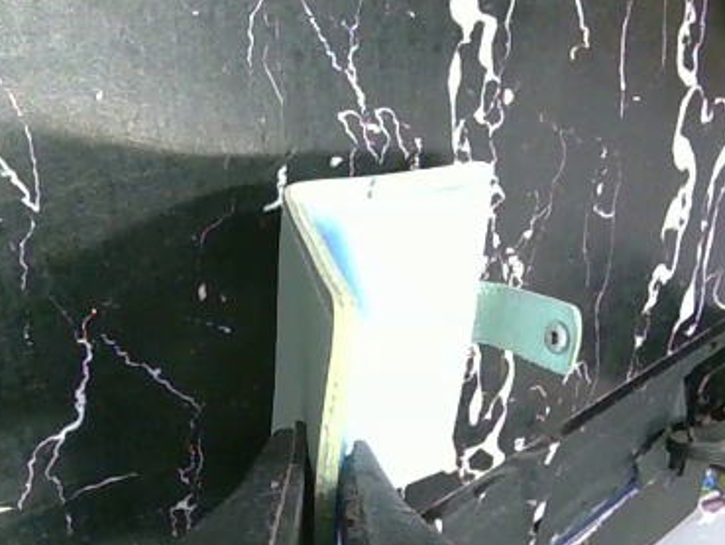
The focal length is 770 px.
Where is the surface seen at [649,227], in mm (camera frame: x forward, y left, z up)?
(339, -123, 19)

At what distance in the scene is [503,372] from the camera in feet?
0.960

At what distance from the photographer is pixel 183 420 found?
0.194m

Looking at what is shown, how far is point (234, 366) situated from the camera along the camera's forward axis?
202 mm

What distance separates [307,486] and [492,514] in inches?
8.83

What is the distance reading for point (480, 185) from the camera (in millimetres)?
219

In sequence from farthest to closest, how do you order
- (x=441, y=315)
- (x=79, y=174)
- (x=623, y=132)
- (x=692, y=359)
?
(x=692, y=359)
(x=623, y=132)
(x=441, y=315)
(x=79, y=174)

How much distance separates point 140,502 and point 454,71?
14.8 centimetres

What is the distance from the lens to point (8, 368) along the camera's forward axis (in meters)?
0.159

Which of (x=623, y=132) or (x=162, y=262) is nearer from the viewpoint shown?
(x=162, y=262)

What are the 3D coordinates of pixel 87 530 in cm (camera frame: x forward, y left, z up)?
(18.2, 6.8, -6.3)

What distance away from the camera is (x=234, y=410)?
0.674ft

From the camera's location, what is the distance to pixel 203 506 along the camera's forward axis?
206 mm

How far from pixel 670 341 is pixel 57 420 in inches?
12.38

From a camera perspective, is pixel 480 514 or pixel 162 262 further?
pixel 480 514

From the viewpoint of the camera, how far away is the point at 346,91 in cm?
20.4

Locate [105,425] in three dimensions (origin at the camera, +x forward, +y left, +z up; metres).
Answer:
(0.179, 0.061, -0.036)

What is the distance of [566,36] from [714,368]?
0.247 m

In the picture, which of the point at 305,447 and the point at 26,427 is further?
the point at 26,427

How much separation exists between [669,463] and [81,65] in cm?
39.4

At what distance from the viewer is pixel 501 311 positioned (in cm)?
23.6

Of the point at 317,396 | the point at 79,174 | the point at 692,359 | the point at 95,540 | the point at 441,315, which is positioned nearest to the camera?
the point at 317,396
